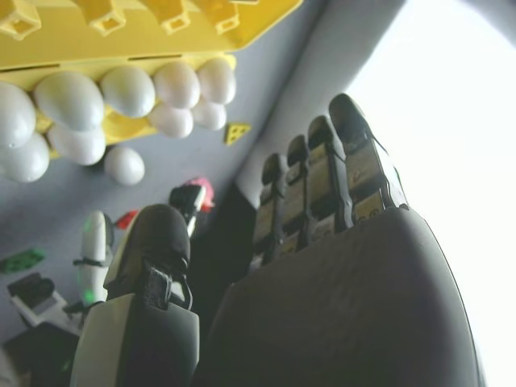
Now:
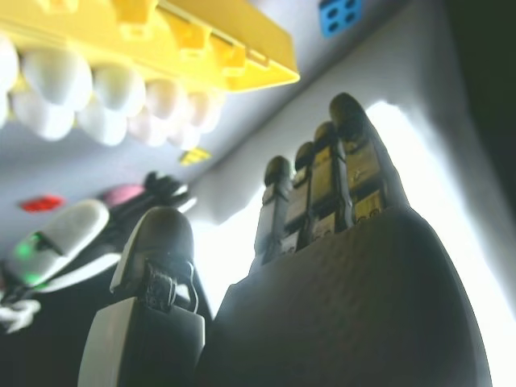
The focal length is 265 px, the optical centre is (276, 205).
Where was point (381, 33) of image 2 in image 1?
out of view
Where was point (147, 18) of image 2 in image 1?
[111, 3]
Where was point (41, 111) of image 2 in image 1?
[73, 141]
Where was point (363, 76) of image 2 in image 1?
out of view
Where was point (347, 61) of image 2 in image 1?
out of view
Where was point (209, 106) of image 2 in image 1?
[222, 75]
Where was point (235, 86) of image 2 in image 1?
[241, 40]
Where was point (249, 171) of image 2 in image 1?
[293, 129]
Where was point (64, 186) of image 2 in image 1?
[138, 198]
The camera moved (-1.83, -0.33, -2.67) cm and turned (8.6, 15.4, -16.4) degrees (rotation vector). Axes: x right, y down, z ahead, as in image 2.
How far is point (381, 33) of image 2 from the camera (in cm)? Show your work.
In image 1: out of view, so can't triangulate
Depth ~ 37.8 cm
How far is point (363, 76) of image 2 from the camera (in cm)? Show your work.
In image 1: out of view, so can't triangulate
Depth ~ 39.3 cm
